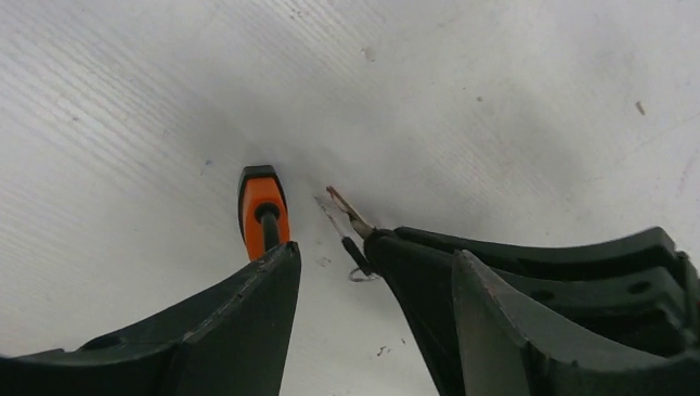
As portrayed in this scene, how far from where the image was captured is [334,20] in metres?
0.235

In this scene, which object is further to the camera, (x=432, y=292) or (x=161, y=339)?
(x=432, y=292)

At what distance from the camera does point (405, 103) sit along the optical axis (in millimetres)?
259

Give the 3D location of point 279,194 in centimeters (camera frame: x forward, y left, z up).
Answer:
(22.6, 3.3, 0.2)

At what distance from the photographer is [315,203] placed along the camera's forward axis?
26.7 centimetres

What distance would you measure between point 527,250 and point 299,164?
0.126 meters

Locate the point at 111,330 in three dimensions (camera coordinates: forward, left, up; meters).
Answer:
(0.263, 0.129, -0.072)

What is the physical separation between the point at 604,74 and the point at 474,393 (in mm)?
253

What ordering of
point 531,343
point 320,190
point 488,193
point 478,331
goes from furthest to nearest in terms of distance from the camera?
point 488,193
point 320,190
point 478,331
point 531,343

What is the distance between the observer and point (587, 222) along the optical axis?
323 millimetres

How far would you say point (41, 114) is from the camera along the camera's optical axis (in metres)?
0.220

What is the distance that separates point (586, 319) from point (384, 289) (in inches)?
6.36

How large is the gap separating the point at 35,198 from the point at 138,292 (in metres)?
0.067

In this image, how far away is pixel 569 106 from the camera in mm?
286

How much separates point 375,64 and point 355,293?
138mm

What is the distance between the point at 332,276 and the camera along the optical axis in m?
0.286

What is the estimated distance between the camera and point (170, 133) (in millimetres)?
236

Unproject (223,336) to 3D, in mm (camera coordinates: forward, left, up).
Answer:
(89, 23, -26)

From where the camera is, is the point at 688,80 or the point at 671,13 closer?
the point at 671,13

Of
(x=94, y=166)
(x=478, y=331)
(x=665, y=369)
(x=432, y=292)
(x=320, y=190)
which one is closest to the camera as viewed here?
(x=665, y=369)

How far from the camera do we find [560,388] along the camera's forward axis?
51mm

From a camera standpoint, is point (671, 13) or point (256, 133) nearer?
point (256, 133)

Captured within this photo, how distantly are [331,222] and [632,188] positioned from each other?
0.222 metres
